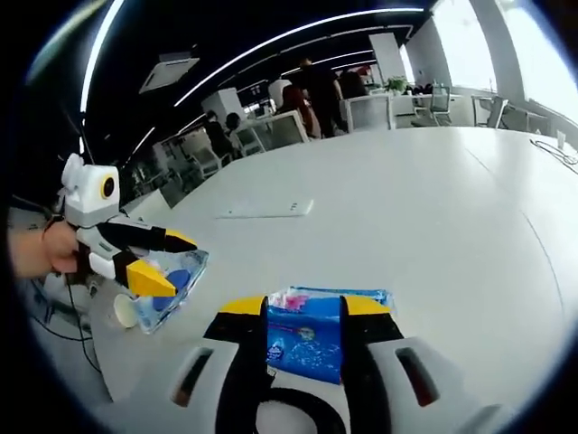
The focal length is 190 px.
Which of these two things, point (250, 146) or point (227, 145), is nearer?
point (250, 146)

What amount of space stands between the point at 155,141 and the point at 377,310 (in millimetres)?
6098

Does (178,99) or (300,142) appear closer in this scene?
(300,142)

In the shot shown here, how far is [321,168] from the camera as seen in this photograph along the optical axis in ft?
1.857

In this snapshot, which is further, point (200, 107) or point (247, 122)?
point (200, 107)

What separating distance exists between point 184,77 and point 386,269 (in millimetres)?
4967

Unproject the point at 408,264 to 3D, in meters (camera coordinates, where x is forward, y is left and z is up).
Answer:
(0.211, -0.140, -0.070)

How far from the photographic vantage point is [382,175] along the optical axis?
417 millimetres

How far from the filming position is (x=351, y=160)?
1.809ft

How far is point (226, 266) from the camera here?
1.049 feet

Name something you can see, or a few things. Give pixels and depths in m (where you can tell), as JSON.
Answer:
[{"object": "small pale cup", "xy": [124, 310]}, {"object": "blue packet", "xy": [307, 338], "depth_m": 0.166}, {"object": "power strip", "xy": [266, 209], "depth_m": 0.454}, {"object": "clear-and-blue packet", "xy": [183, 276]}]

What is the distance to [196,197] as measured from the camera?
76.9 centimetres

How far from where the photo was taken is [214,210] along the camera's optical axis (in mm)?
566

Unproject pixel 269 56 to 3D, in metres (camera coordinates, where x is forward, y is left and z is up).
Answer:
(4.034, 0.859, 4.325)

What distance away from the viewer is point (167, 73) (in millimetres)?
2005

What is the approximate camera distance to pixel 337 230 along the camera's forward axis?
0.315 meters

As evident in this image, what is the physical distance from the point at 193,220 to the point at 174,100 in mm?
5352

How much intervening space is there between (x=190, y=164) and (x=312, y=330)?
5222 mm
